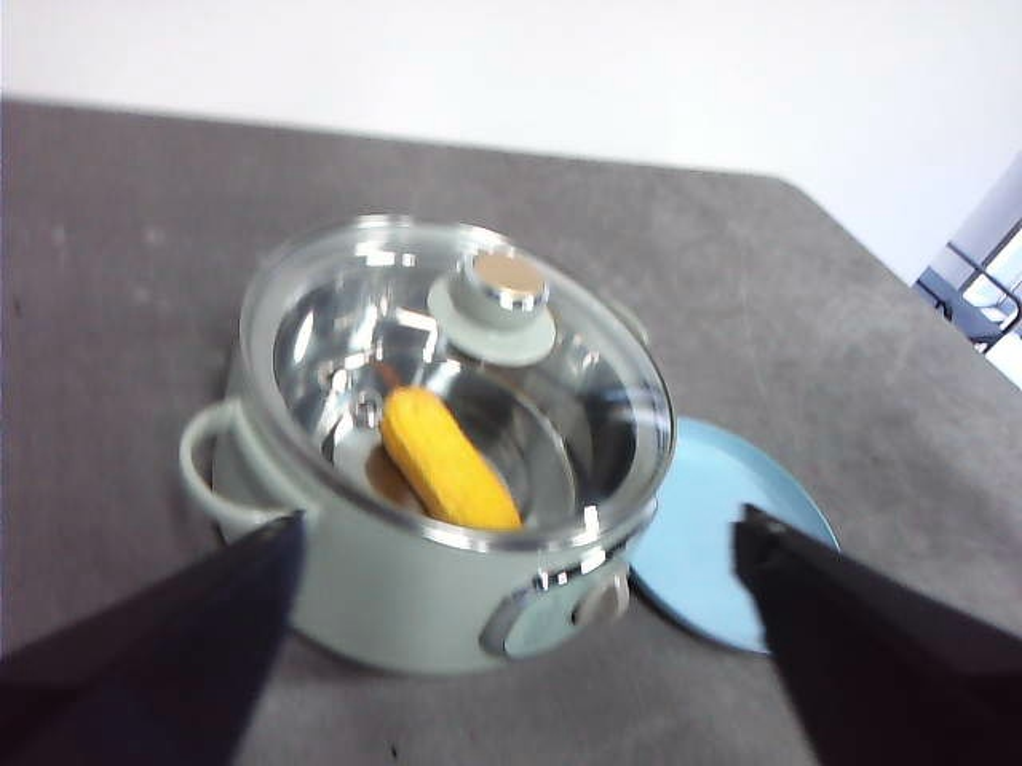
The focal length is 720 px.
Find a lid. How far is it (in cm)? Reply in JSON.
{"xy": [377, 304], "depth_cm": 44.6}
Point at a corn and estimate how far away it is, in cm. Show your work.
Location: (444, 469)
Endpoints: (415, 489), (473, 446)
Apparent span = sqrt((473 - 415)**2 + (489 - 446)**2) = 72 px
True span ~ 4.0 cm
Distance from the camera = focal length * true span / apparent span = 720 * 4.0 / 72 = 40.0 cm
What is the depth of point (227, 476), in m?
0.36
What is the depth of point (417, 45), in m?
0.77
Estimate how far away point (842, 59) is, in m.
1.05
